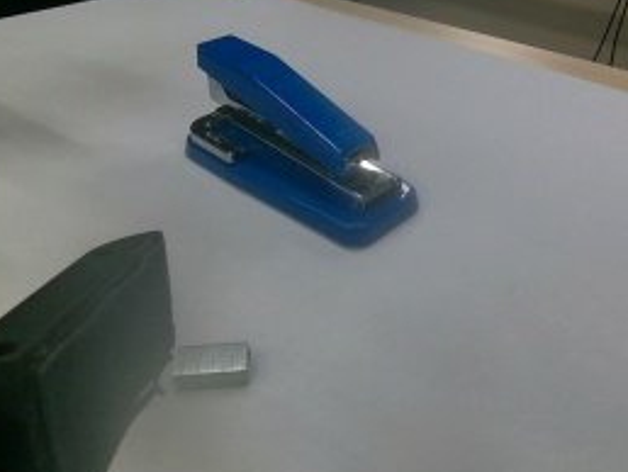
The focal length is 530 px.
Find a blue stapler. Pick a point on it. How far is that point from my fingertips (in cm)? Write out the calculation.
Where the fingertips would meet: pixel (408, 246), depth: about 11.2 cm
Blue stapler: pixel (278, 142), depth: about 26.3 cm
Forward = object depth - fingertip depth = 26.3 - 11.2 = 15.1 cm
Right of the fingertips: about -5.2 cm
Down from the fingertips: about -4.3 cm
Distance = sqrt(forward^2 + right^2 + down^2) = sqrt(15.1^2 + (-5.2)^2 + (-4.3)^2) = 16.5 cm
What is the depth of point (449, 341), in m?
0.193
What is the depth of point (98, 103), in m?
0.350
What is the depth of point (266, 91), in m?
0.250
